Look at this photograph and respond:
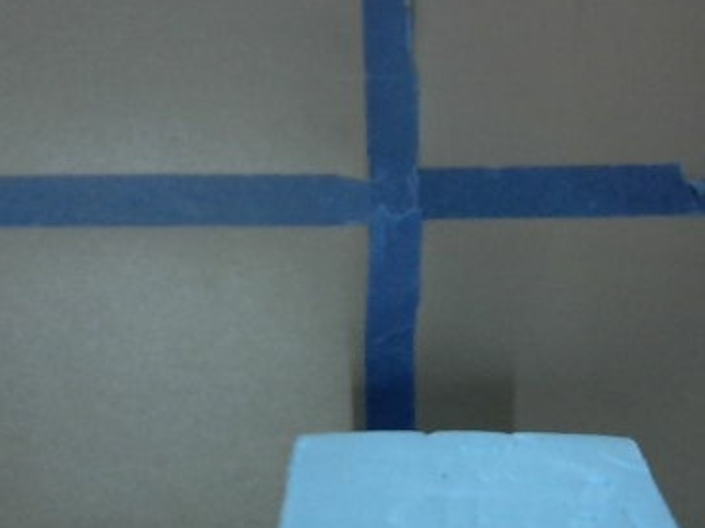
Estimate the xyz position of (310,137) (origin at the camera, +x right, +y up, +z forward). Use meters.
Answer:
(-0.008, 0.024, 0.173)

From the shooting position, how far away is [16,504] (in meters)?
0.194

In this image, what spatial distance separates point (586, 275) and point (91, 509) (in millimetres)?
116

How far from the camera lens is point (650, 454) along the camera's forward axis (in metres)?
0.179

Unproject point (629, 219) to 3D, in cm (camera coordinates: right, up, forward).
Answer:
(5.3, 0.9, 17.1)

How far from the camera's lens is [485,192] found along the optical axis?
0.565 ft

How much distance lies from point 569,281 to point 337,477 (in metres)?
0.063

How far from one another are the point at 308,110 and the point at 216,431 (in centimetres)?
6.9

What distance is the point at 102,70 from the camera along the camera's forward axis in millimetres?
175

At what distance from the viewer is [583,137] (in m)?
0.169

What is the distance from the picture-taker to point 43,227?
182 mm

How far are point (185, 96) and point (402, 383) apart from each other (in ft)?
0.229

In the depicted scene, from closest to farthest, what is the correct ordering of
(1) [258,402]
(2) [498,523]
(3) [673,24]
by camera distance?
1. (2) [498,523]
2. (3) [673,24]
3. (1) [258,402]

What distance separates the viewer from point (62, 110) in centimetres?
17.7

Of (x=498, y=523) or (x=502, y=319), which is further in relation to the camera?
(x=502, y=319)

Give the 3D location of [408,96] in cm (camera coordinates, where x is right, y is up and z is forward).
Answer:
(1.1, 3.1, 17.0)

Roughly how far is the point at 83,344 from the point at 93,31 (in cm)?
6.1

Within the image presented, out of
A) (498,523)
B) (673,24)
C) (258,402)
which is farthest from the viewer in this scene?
(258,402)

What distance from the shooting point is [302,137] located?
0.569 feet

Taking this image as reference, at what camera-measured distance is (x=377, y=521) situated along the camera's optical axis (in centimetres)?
13.1

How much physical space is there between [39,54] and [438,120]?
0.250ft

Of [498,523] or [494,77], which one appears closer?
[498,523]

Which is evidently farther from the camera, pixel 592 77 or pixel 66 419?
pixel 66 419
